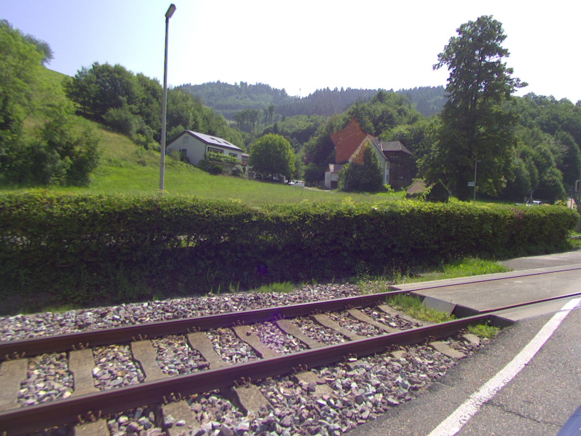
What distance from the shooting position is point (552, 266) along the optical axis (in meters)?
9.89

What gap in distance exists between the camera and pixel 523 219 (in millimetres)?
12459

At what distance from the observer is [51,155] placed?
144 ft

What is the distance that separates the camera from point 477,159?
57.1 metres

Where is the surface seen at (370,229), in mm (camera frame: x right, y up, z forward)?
(1825, -248, 9002)

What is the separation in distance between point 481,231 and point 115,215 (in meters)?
9.59

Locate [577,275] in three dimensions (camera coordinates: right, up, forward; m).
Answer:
(6.20, -1.18, 8.66)

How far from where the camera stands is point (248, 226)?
7.59 metres

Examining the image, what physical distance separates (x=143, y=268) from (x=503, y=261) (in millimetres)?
9198

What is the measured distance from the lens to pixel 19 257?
19.5 ft

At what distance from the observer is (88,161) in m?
45.8

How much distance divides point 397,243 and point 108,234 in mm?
6312

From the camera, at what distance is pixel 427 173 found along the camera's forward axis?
222ft

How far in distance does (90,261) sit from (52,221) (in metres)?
0.85

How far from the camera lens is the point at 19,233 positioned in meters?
5.93

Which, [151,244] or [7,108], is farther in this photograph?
[7,108]

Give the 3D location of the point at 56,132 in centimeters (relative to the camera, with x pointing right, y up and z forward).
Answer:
(-2507, 872, 4129)

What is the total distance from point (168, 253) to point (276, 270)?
7.14 ft

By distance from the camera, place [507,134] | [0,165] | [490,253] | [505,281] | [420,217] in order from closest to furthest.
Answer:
[505,281]
[420,217]
[490,253]
[0,165]
[507,134]

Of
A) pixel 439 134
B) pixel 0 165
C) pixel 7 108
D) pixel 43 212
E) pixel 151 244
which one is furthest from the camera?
pixel 439 134

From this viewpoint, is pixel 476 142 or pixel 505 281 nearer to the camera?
pixel 505 281

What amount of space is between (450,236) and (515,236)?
12.5 ft

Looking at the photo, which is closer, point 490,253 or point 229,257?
point 229,257
